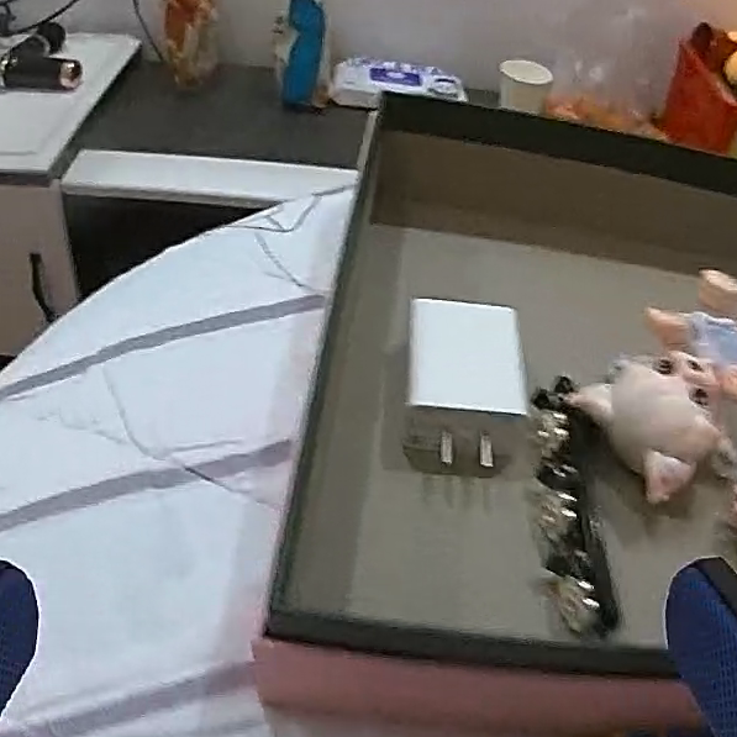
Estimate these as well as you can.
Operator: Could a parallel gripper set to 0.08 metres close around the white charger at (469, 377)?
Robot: yes
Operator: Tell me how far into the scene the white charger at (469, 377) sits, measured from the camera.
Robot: The depth is 24.6 centimetres.
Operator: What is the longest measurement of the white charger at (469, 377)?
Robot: I'd put the white charger at (469, 377) at 5.9 centimetres.
